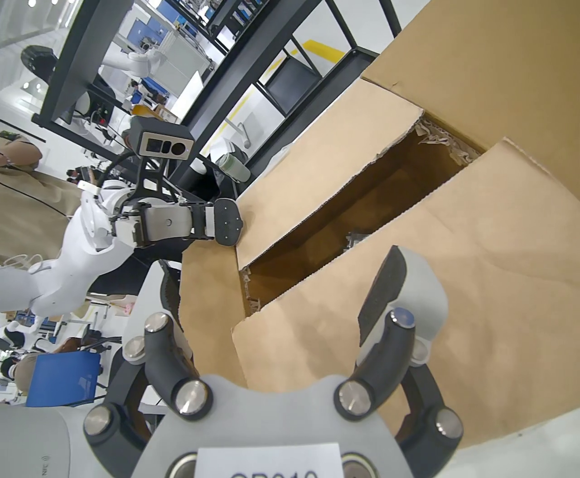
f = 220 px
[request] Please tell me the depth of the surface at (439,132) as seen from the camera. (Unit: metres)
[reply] The surface at (439,132) sits about 0.166 m away.
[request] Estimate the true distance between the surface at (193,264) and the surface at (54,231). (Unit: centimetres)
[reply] Around 59.1 cm, point to point.
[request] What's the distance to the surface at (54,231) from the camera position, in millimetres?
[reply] About 570 mm.
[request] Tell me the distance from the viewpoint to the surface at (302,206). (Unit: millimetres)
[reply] The surface at (302,206) sits about 227 mm away.
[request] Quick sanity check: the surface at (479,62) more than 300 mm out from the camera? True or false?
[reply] False.
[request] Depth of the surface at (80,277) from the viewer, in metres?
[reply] Somewhere near 0.374 m.
